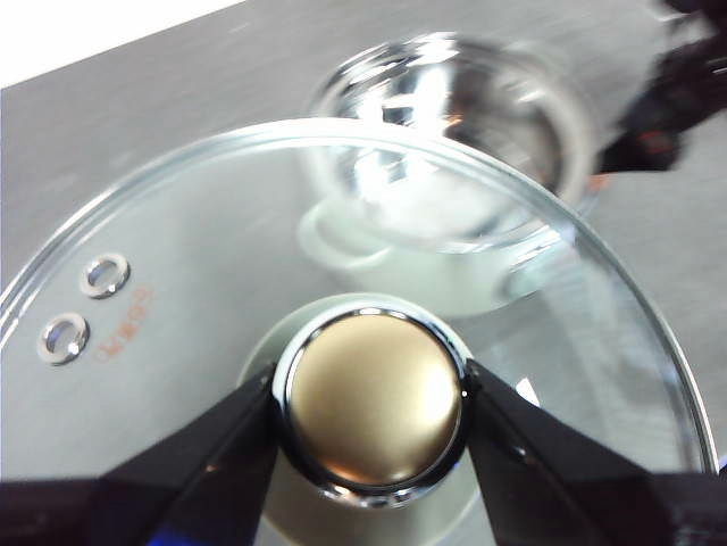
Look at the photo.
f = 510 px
<question>How wide does the knob at x=373, y=398 measure? A rough figure will do.</question>
<answer>roughly 2 in</answer>
<question>closer one? the open pot at x=500, y=108 / the knob at x=373, y=398</question>
<answer>the knob</answer>
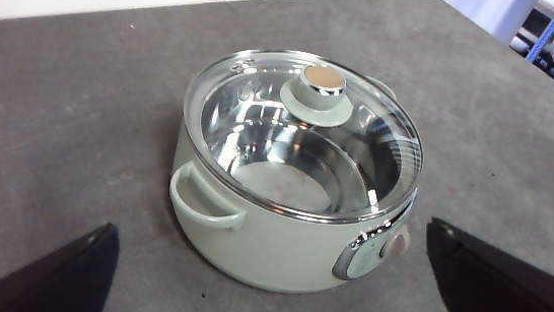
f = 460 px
<question>How wide does the pot at x=276, y=249 measure? A rough figure will do.</question>
<answer>roughly 9 in</answer>
